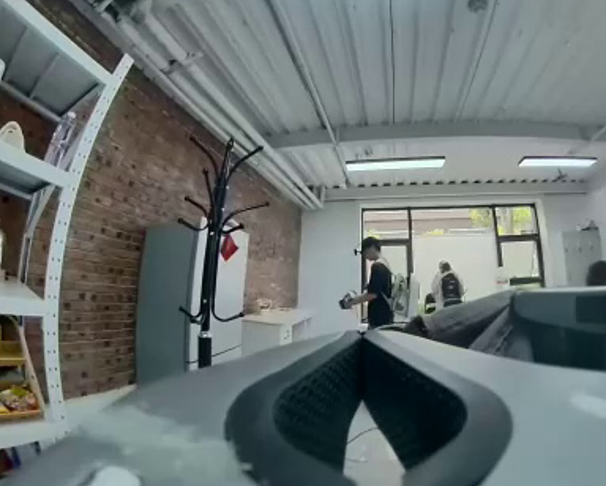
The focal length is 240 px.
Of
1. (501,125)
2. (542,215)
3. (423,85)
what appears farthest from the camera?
(542,215)

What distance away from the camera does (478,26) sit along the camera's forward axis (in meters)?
0.942

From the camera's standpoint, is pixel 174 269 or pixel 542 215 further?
pixel 542 215

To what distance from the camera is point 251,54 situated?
158.8 centimetres

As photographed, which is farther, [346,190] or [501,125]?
[346,190]

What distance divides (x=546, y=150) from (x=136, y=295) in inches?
191.95

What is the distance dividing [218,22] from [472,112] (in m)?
2.483

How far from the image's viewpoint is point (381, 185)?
399.9 cm

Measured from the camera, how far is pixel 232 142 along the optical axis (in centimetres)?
95.3

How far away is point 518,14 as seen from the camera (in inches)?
28.59

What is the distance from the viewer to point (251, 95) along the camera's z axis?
2087mm

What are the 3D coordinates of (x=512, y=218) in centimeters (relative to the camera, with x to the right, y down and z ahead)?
(385.3, -34.6, 336.1)

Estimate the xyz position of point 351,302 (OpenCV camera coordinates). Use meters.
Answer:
(0.452, 0.581, 2.259)

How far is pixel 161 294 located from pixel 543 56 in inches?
130.61

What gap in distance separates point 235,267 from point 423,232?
3.498 m

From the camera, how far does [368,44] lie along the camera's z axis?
1357 millimetres

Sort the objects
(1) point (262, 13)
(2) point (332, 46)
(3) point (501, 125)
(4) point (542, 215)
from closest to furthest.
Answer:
1. (1) point (262, 13)
2. (2) point (332, 46)
3. (3) point (501, 125)
4. (4) point (542, 215)

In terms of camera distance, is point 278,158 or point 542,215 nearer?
point 278,158

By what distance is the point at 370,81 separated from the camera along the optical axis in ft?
5.648

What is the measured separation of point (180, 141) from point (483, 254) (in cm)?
471.9

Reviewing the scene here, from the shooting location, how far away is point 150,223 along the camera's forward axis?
168.0 centimetres

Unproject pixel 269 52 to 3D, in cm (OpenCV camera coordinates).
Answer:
(-33.4, -149.8, 156.0)

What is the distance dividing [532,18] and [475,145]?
1.868 metres
